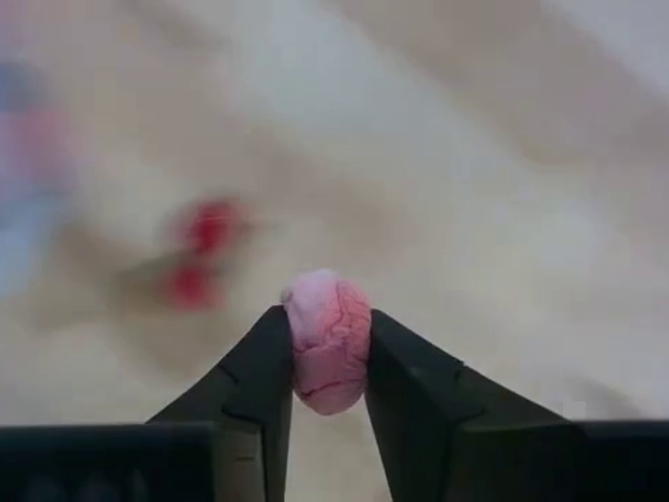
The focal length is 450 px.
Of the two, point x=562, y=202 and the small pink wrinkled berry at pixel x=328, y=336, the farther is point x=562, y=202.
The straight-line distance between point x=562, y=202 and the small pink wrinkled berry at pixel x=328, y=336 is 0.12 m.
From point x=339, y=460 to point x=75, y=307 it is 0.15 m.
Point x=269, y=269 is at a depth of 0.19 m.
The camera depth at point x=354, y=234 is 0.18 m.
Point x=195, y=262 sits 0.19 m from the camera.
From where the picture was taken, point x=339, y=460 is about 0.22 m away.
Point x=537, y=359 has a depth from the camera of 0.19 m.
